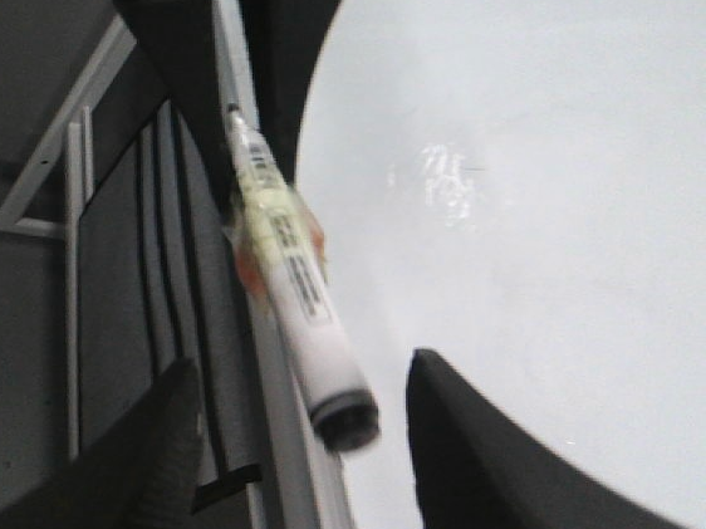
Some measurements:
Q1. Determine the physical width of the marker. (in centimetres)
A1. Approximately 1.3 centimetres.

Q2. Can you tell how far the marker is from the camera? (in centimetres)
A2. 11.0 centimetres from the camera.

